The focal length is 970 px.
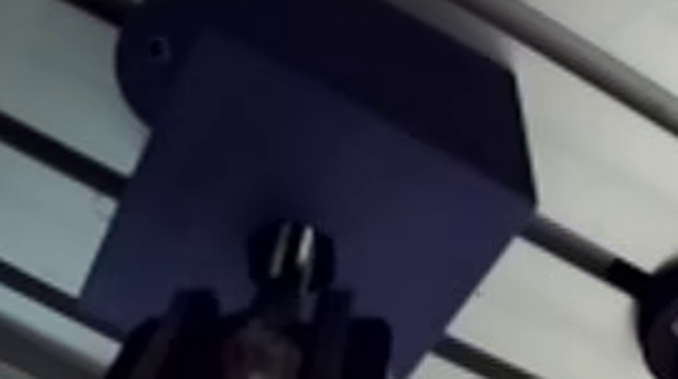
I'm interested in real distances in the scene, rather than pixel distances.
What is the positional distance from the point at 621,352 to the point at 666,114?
8.0 cm

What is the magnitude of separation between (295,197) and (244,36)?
3.4 cm

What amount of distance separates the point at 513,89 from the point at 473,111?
30 millimetres

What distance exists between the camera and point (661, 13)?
0.238 meters

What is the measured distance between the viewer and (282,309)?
0.623 ft

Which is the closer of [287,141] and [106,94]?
[287,141]

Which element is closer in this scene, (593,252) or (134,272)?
(134,272)

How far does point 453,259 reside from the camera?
19.8cm

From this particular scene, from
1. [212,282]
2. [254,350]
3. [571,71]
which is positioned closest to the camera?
[254,350]

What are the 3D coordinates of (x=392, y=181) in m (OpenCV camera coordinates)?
(0.011, -0.001, 0.190)

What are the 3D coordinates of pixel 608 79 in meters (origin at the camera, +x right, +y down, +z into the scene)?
(0.073, -0.031, 0.256)

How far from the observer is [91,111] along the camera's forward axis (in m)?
0.268

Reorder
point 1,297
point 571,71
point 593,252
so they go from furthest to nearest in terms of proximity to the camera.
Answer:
point 1,297
point 593,252
point 571,71

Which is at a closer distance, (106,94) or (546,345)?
(106,94)

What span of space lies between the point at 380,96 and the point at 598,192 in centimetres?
9.9

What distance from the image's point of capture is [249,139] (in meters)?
0.188

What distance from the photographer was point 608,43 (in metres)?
0.243

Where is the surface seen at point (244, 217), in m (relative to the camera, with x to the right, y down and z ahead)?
(-0.019, 0.006, 0.197)

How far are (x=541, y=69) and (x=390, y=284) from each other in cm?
8.2

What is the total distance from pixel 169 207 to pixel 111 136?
3.22 inches

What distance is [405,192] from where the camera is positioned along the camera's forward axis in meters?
0.191

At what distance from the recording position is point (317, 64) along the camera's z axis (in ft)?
0.622

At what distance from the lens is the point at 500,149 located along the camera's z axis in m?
0.200
